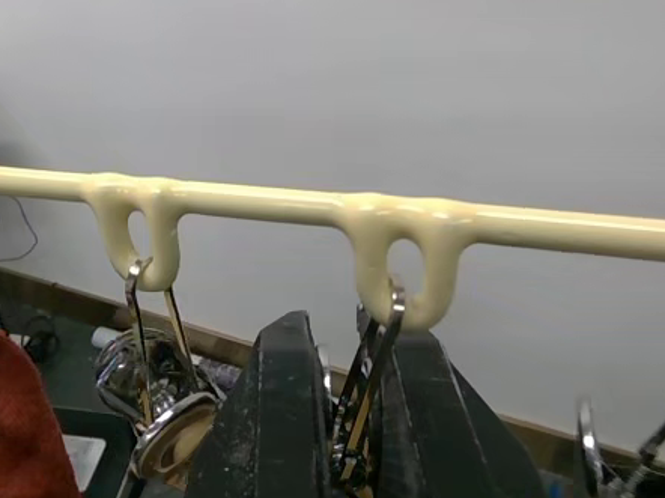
The spot at pixel (x=394, y=354) lies at roughly 7.9 centimeters from the camera.
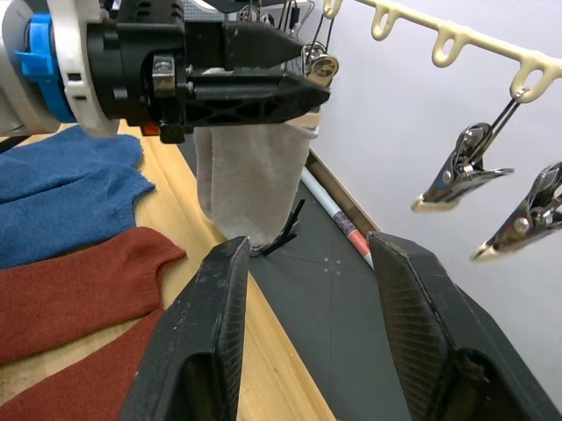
The spot at pixel (x=112, y=305) lies at roughly 29.7 centimeters from the camera.
